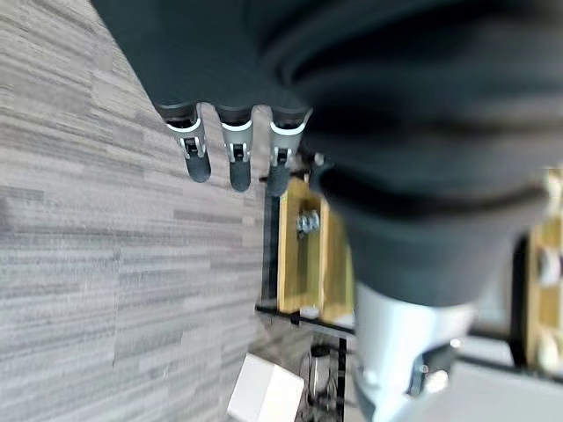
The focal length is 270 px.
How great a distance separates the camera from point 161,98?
0.094m

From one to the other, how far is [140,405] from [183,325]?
21.8 cm

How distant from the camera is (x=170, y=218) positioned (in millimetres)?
790

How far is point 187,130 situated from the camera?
13.6cm

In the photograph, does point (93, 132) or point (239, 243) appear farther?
point (239, 243)

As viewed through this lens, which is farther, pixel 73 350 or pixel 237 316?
pixel 237 316

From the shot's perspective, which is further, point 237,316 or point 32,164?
point 237,316

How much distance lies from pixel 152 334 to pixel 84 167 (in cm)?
45.7

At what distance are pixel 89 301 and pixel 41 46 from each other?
542mm

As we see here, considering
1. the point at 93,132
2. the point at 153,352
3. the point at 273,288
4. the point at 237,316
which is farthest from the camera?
the point at 273,288

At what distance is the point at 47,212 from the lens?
1.841 feet

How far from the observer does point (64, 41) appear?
0.569 m

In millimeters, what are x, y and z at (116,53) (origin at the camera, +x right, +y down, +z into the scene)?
(-412, -420, 655)

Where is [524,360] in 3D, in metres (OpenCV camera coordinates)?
(0.625, 0.351, 0.727)

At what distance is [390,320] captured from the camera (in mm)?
71

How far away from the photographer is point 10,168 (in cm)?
51.1

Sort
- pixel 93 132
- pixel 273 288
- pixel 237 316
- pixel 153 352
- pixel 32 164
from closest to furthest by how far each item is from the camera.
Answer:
pixel 32 164 < pixel 93 132 < pixel 153 352 < pixel 237 316 < pixel 273 288

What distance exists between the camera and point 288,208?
43.62 inches

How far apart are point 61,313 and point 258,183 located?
2.404 feet

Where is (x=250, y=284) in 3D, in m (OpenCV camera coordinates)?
(-0.150, 0.221, 1.081)

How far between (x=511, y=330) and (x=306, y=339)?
2.950ft

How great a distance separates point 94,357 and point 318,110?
0.801 meters

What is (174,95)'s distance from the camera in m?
0.090
